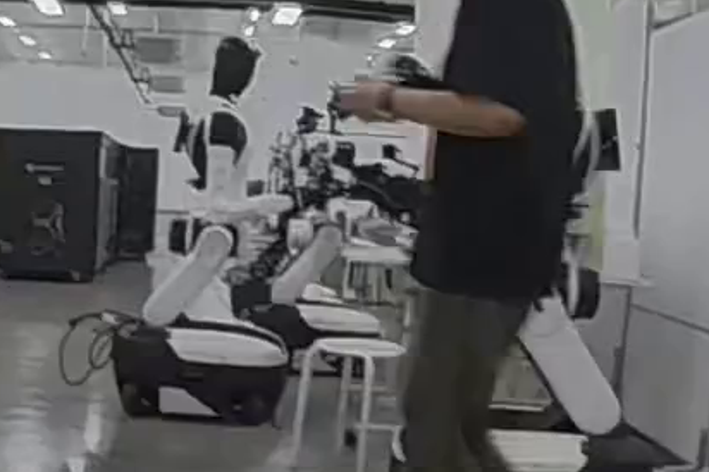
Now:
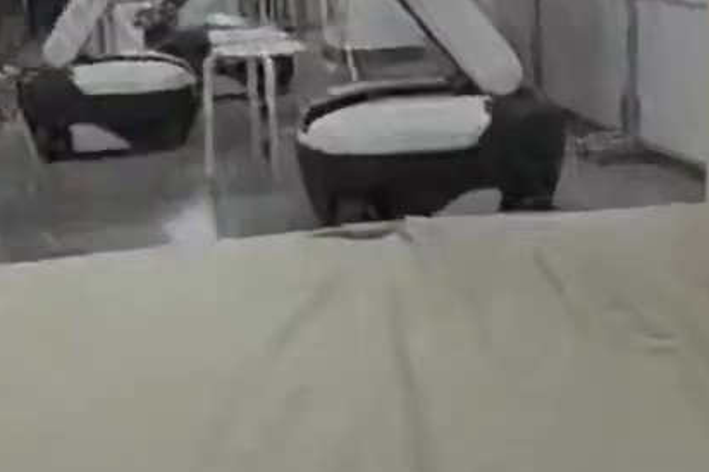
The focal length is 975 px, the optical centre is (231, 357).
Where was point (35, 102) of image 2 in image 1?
[129, 357]
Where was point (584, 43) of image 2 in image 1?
[671, 374]
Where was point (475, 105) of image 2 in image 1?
[572, 444]
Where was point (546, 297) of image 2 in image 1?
out of view
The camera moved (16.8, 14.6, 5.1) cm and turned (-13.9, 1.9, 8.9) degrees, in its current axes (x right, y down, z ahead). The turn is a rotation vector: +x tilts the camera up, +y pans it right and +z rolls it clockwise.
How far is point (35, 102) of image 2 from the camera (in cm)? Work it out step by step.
Match in image 1: (129, 357)
Lens distortion: too large to triangulate
Estimated depth ≈ 366.5 cm
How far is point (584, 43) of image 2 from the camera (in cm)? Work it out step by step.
Match in image 1: (671, 374)
Lens distortion: too large to triangulate
Estimated depth ≈ 340.9 cm
